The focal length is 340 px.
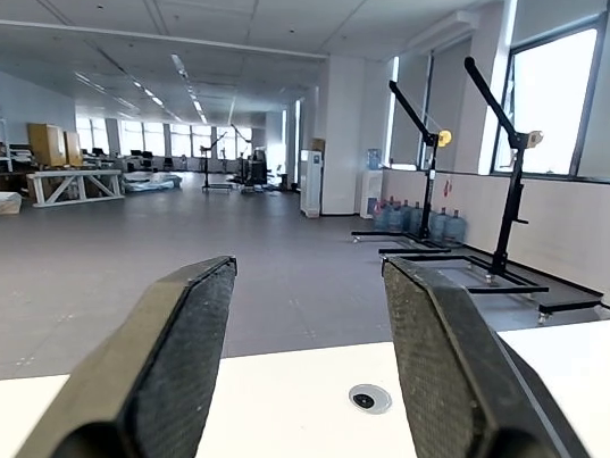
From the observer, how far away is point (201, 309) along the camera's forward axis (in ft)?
0.26

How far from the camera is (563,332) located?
647mm

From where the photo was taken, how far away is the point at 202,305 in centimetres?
7.8

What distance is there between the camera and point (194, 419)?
7.4cm

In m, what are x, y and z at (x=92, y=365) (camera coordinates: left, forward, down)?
(0.036, 0.060, 0.023)

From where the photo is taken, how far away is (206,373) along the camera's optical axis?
0.08 m

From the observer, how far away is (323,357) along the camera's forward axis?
1.786 ft

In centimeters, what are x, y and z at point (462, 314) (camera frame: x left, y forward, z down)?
(-3.0, 6.5, 1.6)

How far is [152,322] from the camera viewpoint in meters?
0.07

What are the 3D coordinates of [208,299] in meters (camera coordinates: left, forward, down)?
(0.023, 0.082, 0.017)

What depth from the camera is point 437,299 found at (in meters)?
0.07

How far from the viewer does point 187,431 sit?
7.1cm
